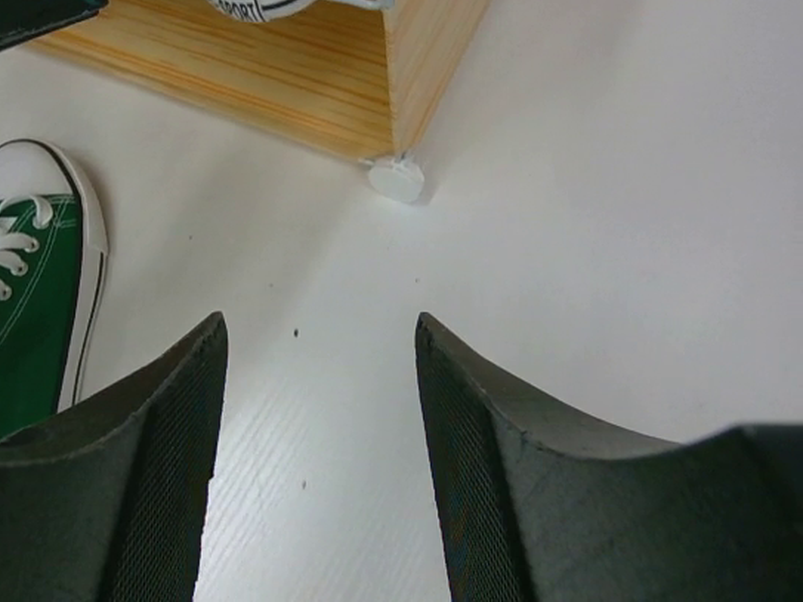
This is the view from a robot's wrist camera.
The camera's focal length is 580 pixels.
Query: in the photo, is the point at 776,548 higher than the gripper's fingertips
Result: No.
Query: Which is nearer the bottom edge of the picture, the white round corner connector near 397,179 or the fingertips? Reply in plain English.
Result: The fingertips are closer to the bottom edge than the white round corner connector near 397,179.
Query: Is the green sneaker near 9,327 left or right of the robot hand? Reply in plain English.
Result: The green sneaker near 9,327 is positioned to the gripper's left.
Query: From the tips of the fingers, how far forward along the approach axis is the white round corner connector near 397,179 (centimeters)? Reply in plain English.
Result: In the gripper's forward direction, the gap from the tips to the white round corner connector near 397,179 measures 19.1 centimeters.
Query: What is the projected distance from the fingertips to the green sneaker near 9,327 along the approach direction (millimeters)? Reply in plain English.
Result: Along where the gripper points, the separation between its tips and the green sneaker near 9,327 is 102 millimeters.
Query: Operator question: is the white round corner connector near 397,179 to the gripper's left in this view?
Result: no
